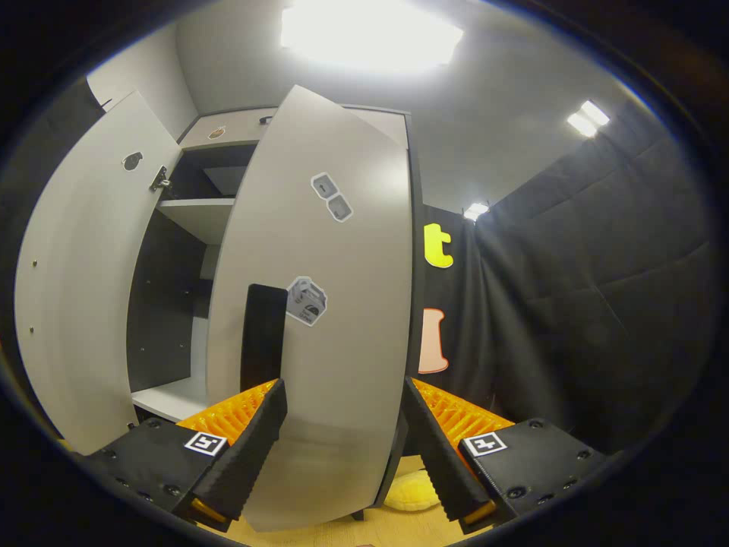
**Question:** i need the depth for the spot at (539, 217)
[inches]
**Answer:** Around 31.9 in.

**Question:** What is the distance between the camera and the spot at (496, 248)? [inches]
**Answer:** Approximately 42.7 in.

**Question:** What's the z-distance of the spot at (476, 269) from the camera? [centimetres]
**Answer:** The spot at (476, 269) sits about 115.6 cm away.

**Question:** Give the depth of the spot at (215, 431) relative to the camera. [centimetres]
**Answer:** I'd estimate 6.8 cm.

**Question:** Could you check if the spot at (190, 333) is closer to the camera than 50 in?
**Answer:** Yes.

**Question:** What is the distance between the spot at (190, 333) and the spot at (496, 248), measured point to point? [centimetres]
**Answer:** They're about 130.4 cm apart.

